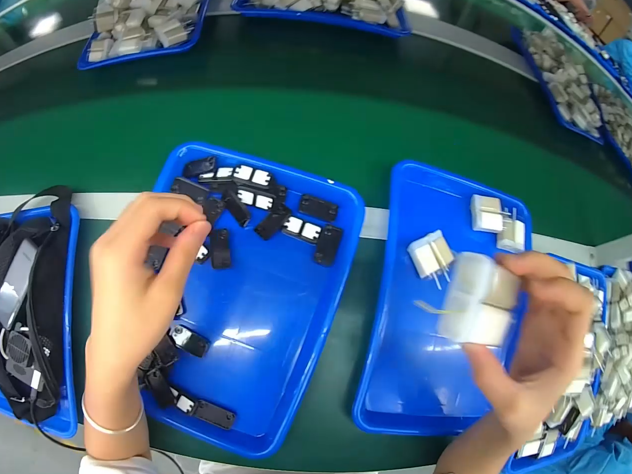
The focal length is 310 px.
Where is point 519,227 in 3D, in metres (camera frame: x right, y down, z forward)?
(0.309, -0.019, 0.383)

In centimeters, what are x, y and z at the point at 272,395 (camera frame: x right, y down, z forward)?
(-4.3, 18.3, 31.9)

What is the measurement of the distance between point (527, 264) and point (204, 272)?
0.319 meters

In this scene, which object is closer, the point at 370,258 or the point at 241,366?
the point at 241,366

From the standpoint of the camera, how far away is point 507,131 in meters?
1.149

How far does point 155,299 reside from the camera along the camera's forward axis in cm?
15.9

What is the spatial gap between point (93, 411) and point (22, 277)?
0.232 meters

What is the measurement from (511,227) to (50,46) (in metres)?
1.196

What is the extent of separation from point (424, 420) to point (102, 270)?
1.233ft

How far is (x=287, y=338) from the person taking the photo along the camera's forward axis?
1.109 ft

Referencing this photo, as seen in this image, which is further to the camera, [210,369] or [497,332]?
[210,369]

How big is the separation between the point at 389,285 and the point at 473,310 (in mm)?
196

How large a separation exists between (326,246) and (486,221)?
228mm

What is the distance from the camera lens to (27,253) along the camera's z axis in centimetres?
26.6

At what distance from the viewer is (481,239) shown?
394mm

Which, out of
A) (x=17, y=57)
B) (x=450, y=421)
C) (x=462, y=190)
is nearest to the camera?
(x=450, y=421)

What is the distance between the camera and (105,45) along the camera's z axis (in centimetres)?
37.8

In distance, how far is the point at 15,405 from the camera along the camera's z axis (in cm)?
22.3

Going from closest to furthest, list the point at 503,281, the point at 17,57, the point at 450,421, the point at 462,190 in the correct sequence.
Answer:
the point at 503,281
the point at 450,421
the point at 462,190
the point at 17,57

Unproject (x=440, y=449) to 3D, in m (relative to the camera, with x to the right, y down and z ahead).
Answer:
(0.178, 0.256, 0.298)

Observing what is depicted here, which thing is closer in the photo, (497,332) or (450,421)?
(497,332)

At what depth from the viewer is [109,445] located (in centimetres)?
19.4

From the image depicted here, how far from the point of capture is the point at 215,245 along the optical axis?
0.344 metres
